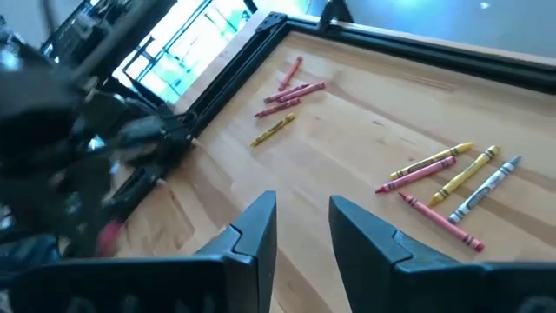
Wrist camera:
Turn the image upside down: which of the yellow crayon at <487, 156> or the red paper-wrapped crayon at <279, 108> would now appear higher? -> the yellow crayon
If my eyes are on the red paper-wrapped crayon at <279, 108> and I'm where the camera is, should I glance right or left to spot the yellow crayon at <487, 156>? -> right
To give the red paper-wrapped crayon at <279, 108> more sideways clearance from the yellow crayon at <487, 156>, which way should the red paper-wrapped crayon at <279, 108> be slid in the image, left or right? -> left
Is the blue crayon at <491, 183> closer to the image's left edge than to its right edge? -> no
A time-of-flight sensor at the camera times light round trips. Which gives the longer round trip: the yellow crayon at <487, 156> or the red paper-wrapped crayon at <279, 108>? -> the red paper-wrapped crayon
